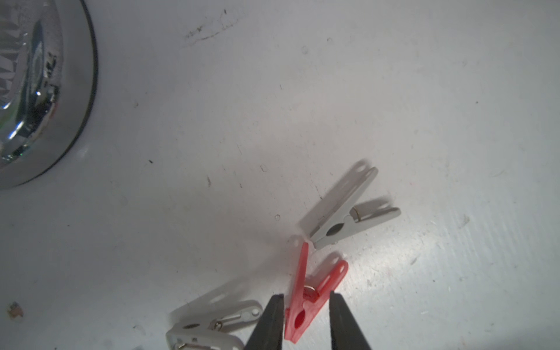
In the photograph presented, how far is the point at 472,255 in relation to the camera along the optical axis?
0.133 meters

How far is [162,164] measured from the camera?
0.422 ft

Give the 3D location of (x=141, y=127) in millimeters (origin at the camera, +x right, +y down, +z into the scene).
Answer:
(-98, -34, 127)

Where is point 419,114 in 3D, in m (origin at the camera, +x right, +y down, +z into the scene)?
(0.083, -0.042, 0.128)

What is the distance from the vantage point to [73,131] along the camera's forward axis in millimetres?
117

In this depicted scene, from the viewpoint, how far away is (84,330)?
132mm

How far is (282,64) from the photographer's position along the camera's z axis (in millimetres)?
127

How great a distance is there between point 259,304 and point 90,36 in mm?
184

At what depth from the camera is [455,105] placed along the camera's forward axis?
0.128 m

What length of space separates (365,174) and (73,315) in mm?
214

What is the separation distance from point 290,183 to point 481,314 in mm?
157

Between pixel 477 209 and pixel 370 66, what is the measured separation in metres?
0.113

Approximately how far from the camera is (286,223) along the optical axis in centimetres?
13.0

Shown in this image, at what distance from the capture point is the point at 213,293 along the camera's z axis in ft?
0.428

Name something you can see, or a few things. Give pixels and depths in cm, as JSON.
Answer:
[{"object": "red clothespin", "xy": [308, 299], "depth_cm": 12.5}, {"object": "grey clothespin", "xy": [348, 218], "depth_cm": 12.9}]
